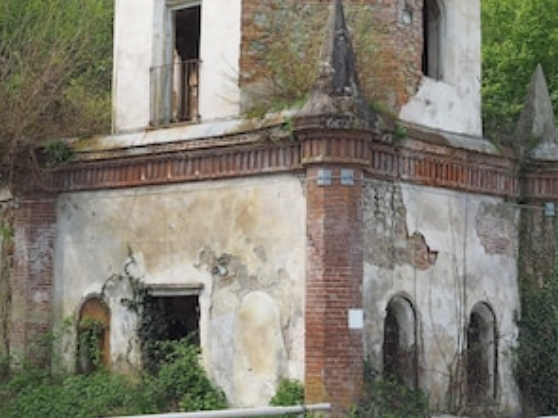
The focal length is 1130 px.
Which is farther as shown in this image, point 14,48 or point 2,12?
point 2,12

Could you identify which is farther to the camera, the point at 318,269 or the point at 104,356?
the point at 104,356

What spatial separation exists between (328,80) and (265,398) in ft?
12.9

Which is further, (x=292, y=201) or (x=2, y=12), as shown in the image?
(x=2, y=12)

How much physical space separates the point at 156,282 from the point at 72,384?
6.20 ft

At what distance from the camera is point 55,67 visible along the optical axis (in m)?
17.1

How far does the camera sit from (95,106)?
17399 mm

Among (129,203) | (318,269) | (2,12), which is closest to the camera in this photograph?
(318,269)

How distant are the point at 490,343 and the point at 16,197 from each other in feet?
23.9

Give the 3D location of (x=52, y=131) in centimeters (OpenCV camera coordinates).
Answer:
(-342, -116, 1680)

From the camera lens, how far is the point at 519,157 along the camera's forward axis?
656 inches

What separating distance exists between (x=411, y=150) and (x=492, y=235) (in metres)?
2.35

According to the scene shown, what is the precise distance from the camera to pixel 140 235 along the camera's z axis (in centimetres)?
1556

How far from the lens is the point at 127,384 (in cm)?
1518

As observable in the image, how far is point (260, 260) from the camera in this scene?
14.1m

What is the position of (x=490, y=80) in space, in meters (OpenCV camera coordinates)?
(5.22, -3.17, 27.78)

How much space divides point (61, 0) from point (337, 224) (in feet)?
37.7

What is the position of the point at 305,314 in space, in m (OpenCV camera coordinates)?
(0.31, 1.24, 13.42)

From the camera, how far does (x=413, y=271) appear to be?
47.9 ft

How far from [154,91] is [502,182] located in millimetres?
5185

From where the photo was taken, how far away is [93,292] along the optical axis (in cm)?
1608

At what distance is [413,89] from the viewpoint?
15.2 metres

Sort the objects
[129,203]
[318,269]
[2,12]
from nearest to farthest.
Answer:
[318,269], [129,203], [2,12]
